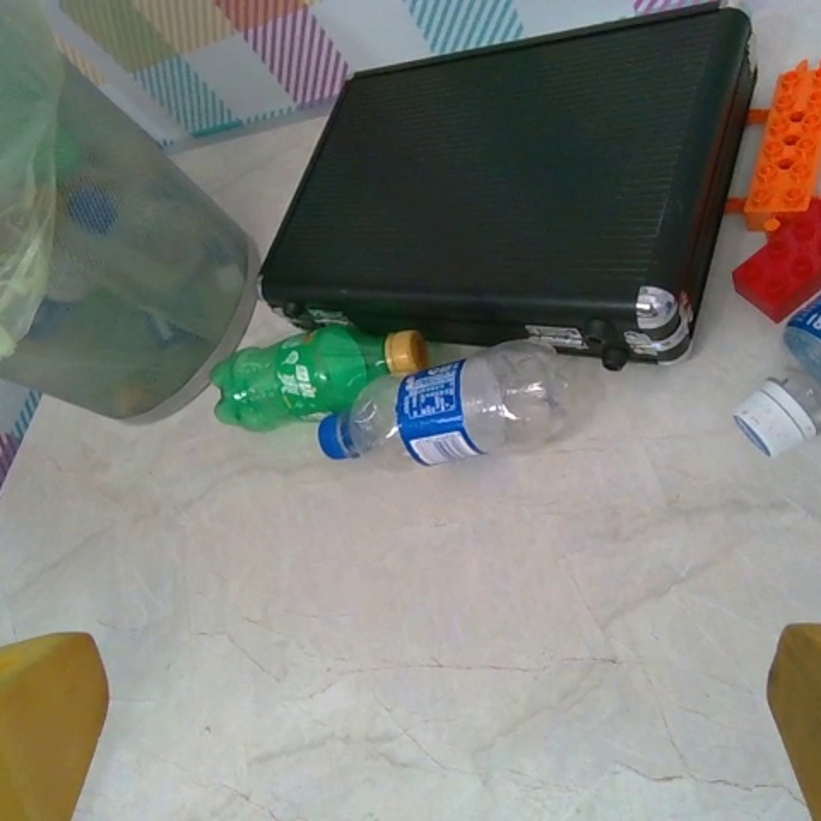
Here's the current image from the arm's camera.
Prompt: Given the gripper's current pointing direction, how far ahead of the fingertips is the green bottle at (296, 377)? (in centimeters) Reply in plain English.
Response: In the gripper's forward direction, the gap from the tips to the green bottle at (296, 377) measures 33.1cm.

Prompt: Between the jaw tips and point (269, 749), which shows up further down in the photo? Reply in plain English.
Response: In the photo, point (269, 749) appears further down.

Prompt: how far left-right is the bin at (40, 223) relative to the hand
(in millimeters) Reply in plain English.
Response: Centering the tool tip on the bin at (40, 223) calls for a sideways translation of 243mm to the left.

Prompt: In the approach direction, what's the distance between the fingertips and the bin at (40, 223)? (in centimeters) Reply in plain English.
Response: Measured along the approach axis, the fingertips are short of the bin at (40, 223) by 35.5cm.

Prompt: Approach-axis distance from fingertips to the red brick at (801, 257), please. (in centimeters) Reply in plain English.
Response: The axial distance from the jaws to the red brick at (801, 257) is 27.2cm.

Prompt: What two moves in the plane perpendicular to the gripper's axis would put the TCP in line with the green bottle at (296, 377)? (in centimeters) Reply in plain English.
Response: Aligning the claw with the green bottle at (296, 377) in the tool frame takes 8.5cm to the left and 9.8cm down.

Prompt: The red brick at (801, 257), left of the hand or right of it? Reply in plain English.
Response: For alignment with the red brick at (801, 257), the direction of travel is right.

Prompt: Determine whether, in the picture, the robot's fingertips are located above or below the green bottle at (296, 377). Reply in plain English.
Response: In the picture, the robot's fingertips are below the green bottle at (296, 377).

